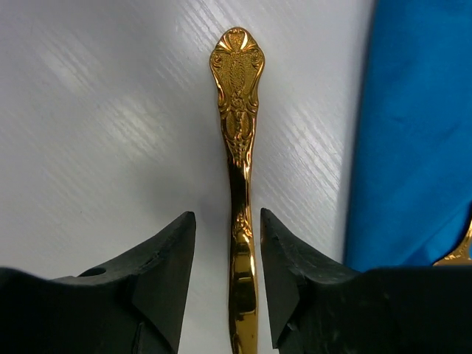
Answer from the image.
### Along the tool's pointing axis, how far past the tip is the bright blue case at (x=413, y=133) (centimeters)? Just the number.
2.4

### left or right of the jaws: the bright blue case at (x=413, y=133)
right

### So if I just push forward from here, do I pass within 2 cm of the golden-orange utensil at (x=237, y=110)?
No

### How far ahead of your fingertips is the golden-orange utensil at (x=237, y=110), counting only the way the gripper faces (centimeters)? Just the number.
3.9

